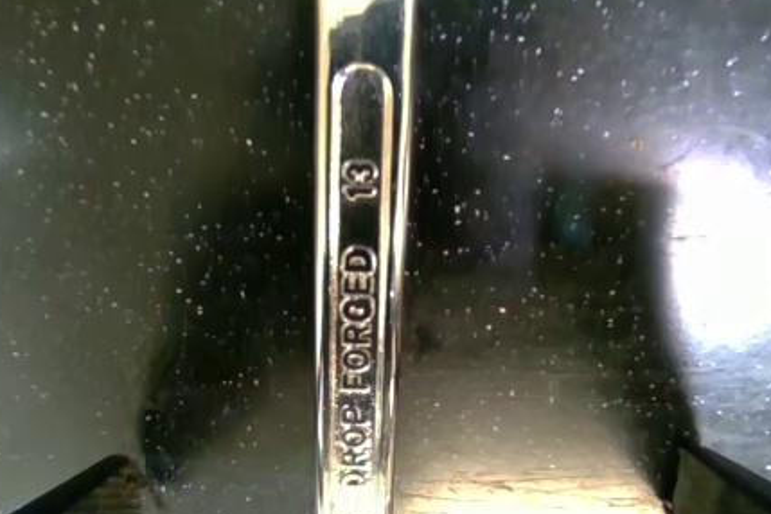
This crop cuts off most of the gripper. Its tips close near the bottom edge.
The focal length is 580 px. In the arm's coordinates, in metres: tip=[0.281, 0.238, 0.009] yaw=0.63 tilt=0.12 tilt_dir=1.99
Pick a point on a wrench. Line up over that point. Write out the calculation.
Wrench: pixel (365, 310)
Going straight down, the gripper lands at: (393, 483)
Gap right in the picture ≈ -0.004 m
Gap up in the picture ≈ 0.032 m
Picture right, in the arm's axes = (cos(yaw), sin(yaw)) = (cos(0.63), sin(0.63)) = (0.808, 0.589)
Picture up, in the arm's axes = (-sin(yaw), cos(yaw)) = (-0.589, 0.808)
Move = gap right · picture right + gap up · picture up = -0.004 · (0.808, 0.589) + 0.032 · (-0.589, 0.808) = (-0.022, 0.024) m
New position = tip + move = (0.281, 0.238) + (-0.022, 0.024) = (0.259, 0.262) m
Distance to move = √((-0.022)² + 0.024²) = 0.033 m
Lined up to begin with (within 0.02 m)? 0.033 ≥ 0.02, so no
